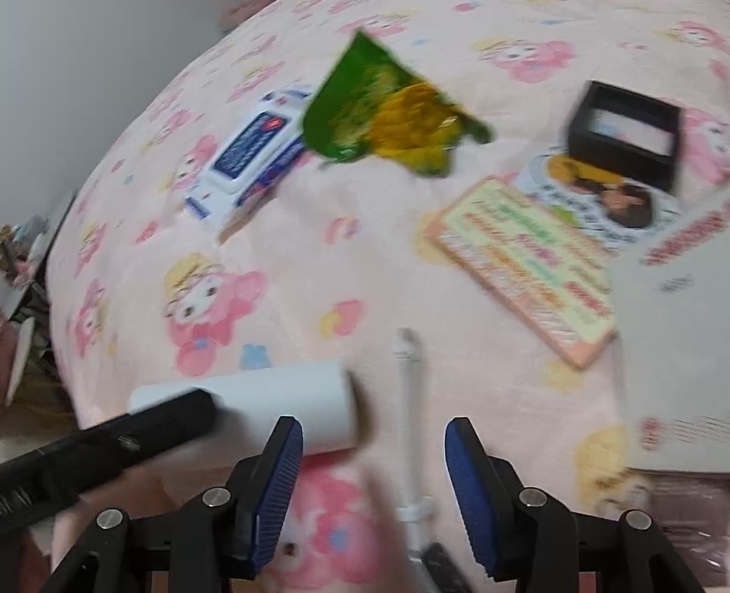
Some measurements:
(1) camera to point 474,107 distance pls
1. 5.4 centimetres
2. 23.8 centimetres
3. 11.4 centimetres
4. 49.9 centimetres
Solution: 2
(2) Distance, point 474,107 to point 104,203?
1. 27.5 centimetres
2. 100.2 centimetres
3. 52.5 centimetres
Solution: 3
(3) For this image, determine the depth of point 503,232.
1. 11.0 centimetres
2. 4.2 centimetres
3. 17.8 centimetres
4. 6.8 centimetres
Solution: 3
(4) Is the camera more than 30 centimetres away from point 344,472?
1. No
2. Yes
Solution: 1
